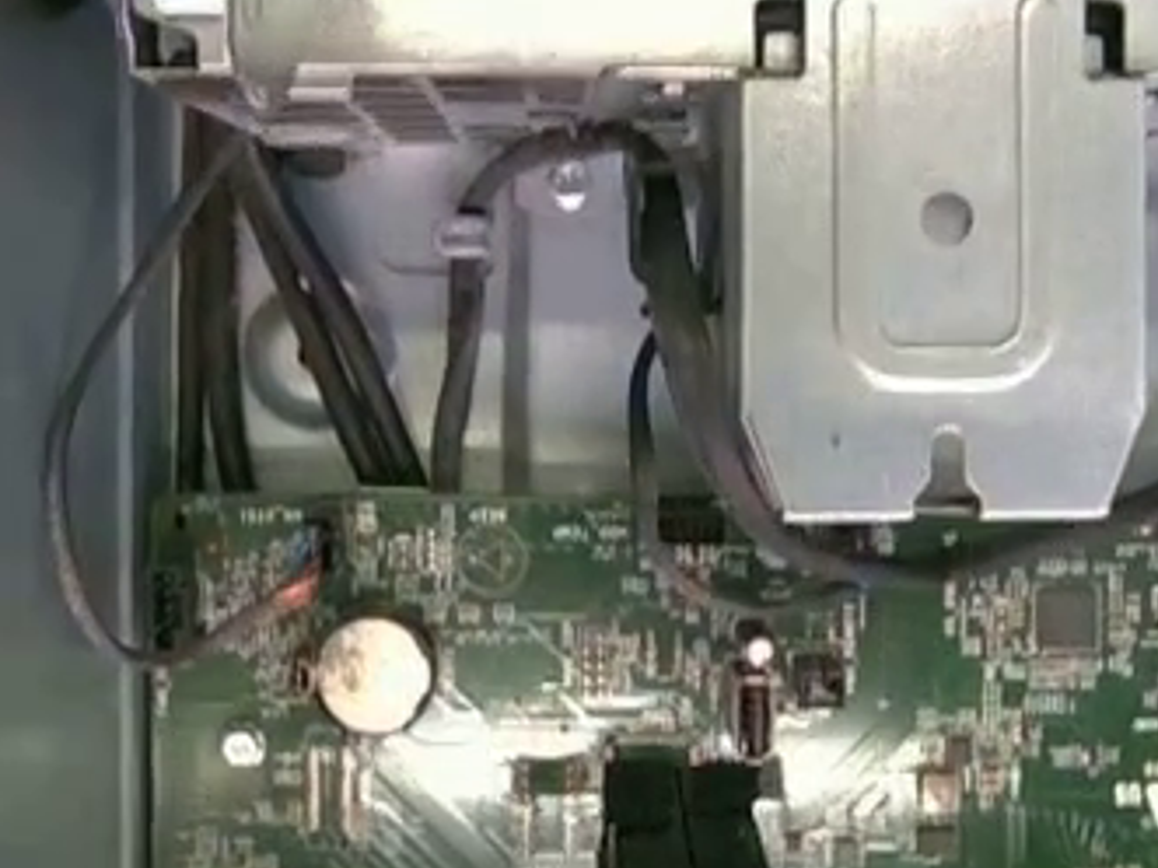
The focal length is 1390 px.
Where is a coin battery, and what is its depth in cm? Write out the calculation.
Location: (372, 663)
Opposite edges: (313, 673), (435, 673)
Span in the image = 435 - 313 = 122 px
Real span ≈ 2.1 cm
Depth = focal length * real span / span in the image = 1390 * 2.1 / 122 = 23.9 cm
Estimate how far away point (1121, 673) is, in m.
0.246
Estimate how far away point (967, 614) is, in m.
0.246
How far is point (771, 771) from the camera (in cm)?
24.3
